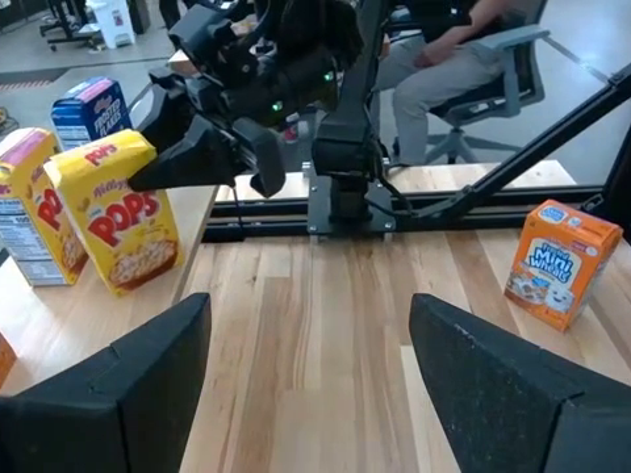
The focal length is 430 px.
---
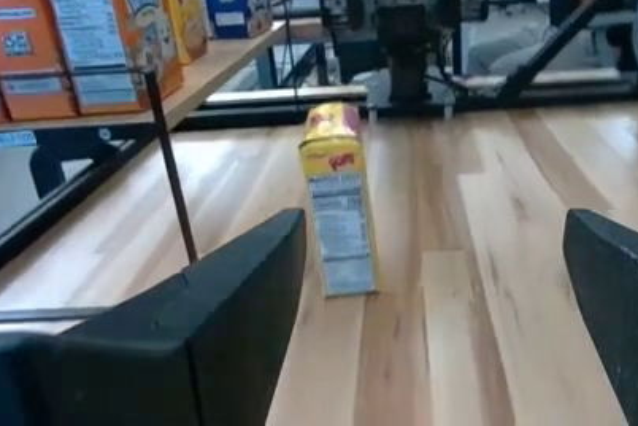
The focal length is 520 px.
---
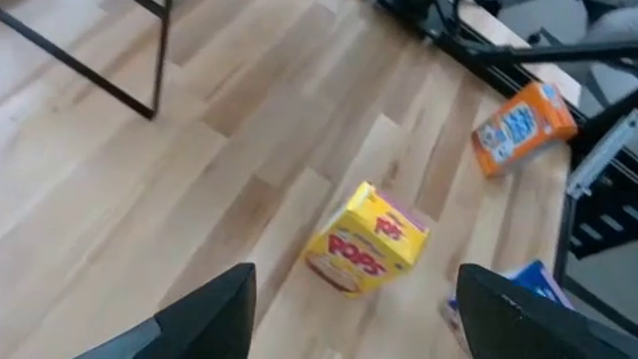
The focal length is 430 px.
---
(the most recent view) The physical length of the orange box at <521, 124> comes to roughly 12.9 centimeters.
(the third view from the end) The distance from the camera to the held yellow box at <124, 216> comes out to 34.5 centimeters.
